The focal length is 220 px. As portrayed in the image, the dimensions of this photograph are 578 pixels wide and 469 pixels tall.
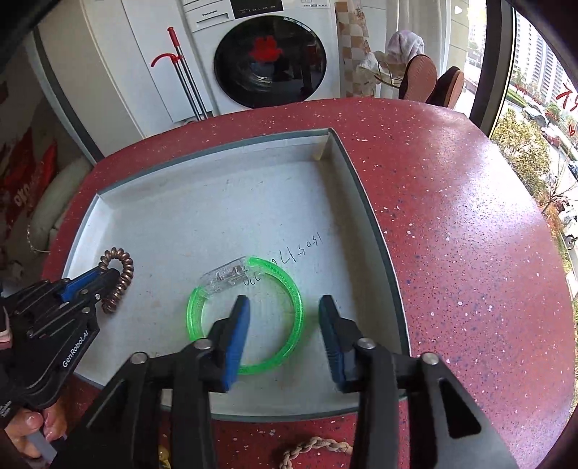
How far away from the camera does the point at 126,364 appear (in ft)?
0.195

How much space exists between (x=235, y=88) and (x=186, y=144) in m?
0.808

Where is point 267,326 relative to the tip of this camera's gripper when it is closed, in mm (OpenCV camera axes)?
(-11, 14, 3)

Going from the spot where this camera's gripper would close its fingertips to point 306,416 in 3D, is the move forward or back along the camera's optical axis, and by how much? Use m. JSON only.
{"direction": "back", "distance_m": 0.050}

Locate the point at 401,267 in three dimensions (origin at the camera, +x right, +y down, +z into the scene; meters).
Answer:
(0.085, 0.015, 0.143)

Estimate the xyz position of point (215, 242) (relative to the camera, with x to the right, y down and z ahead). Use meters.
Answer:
(-0.054, -0.003, 0.172)

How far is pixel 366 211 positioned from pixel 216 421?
0.553 feet

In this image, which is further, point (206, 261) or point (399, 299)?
point (206, 261)

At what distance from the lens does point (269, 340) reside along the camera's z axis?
0.420 ft

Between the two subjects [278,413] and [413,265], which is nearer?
[278,413]

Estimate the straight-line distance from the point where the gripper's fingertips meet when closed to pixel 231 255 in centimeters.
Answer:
6.0

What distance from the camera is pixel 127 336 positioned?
14.0cm

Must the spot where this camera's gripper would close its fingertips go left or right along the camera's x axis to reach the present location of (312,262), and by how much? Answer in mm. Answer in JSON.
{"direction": "right", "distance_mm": 19}

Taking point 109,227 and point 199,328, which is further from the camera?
point 109,227

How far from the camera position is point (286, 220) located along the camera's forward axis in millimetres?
173

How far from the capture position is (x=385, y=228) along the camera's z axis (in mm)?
161

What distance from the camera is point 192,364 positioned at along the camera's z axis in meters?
0.066

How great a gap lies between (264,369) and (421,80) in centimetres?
76.4

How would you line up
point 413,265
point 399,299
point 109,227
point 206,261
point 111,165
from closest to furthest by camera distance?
point 399,299 < point 413,265 < point 206,261 < point 109,227 < point 111,165

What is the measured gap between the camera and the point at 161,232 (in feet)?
0.617

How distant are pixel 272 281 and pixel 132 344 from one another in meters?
0.127

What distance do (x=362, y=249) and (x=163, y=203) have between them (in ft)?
0.649

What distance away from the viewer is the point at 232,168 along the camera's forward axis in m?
0.208

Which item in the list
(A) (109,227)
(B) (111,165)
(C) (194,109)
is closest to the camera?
(A) (109,227)

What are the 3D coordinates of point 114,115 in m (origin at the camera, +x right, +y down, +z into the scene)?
(-0.670, -0.521, 0.571)

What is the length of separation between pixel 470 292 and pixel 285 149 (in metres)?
0.203

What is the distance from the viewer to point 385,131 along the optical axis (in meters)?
0.227
